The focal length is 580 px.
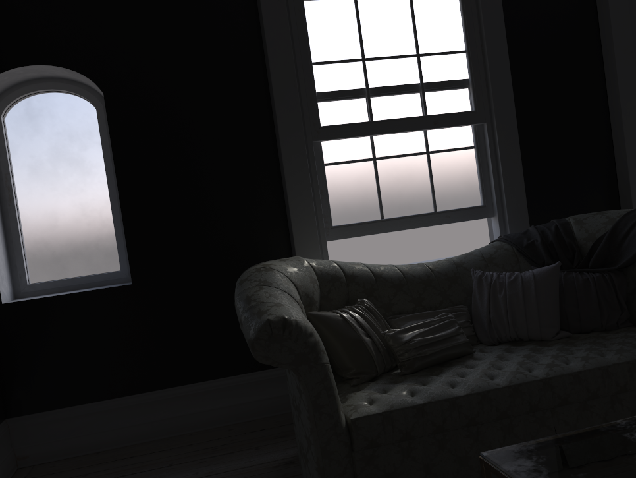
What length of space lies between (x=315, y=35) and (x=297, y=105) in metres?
0.54

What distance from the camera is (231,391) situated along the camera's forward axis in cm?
411

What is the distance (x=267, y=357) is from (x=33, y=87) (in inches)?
114

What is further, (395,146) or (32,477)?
(395,146)

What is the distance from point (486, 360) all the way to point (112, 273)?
105 inches

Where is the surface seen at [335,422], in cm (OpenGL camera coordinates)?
(8, -82, -259)

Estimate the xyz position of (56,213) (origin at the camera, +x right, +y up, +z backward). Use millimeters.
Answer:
(-1889, 185, -4204)

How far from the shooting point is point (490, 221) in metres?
4.91

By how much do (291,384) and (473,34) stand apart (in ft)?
10.0

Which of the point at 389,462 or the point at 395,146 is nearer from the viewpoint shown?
the point at 389,462

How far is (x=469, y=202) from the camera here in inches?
178

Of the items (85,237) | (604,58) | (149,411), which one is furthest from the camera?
(604,58)

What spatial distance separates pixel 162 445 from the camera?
3.85 meters

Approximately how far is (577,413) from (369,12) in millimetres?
3018

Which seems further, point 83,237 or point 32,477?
point 83,237

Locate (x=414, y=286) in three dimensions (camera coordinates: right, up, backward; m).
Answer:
(0.62, -0.30, -3.72)

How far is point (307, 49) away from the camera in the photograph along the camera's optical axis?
13.6 feet

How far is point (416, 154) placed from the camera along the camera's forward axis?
442cm

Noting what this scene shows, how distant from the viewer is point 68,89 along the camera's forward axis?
13.7 ft

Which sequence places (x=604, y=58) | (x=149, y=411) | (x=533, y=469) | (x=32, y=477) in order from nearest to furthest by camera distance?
(x=533, y=469) < (x=32, y=477) < (x=149, y=411) < (x=604, y=58)

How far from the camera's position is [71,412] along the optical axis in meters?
3.88

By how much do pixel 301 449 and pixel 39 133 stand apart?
2933 mm

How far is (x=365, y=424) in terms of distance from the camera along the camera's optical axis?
2639 millimetres
